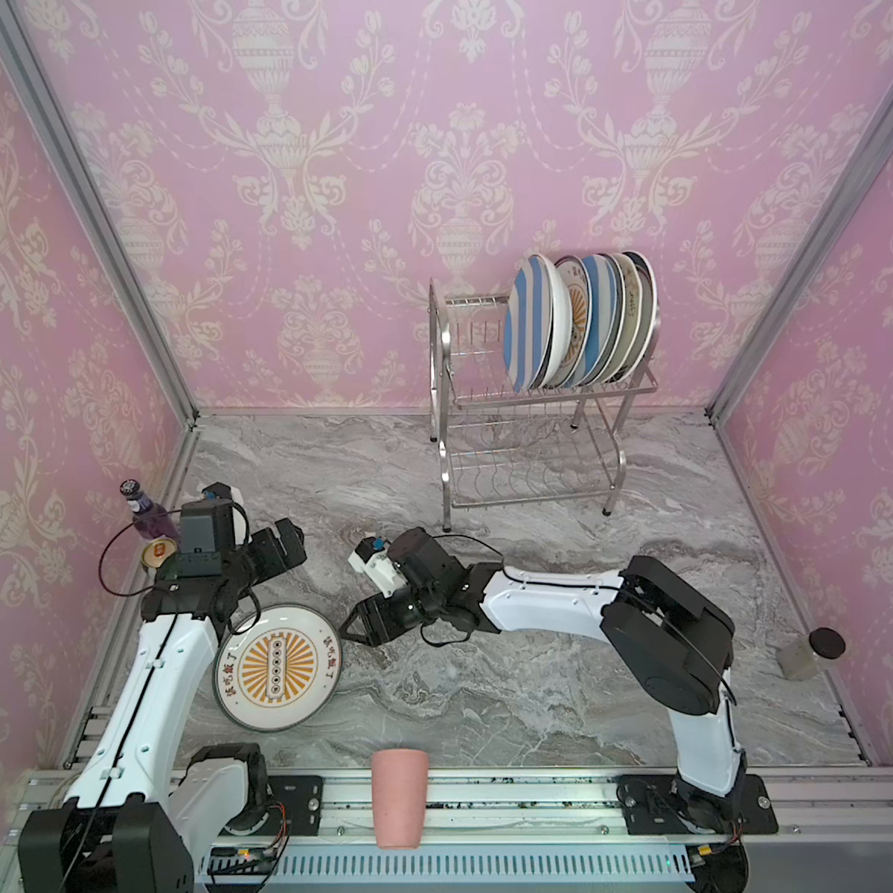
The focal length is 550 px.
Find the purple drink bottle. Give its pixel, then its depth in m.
(151, 519), 0.895 m
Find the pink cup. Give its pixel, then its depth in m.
(399, 775), 0.727 m
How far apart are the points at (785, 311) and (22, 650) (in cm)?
136.6
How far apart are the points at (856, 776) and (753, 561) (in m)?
0.342
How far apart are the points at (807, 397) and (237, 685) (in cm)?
109.0
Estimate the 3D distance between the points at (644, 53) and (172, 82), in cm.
65.8
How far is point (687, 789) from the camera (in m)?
0.663
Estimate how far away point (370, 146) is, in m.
0.845
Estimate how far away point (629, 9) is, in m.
0.715
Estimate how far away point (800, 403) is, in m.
1.014
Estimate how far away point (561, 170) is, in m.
0.870
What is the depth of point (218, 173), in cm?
87.8
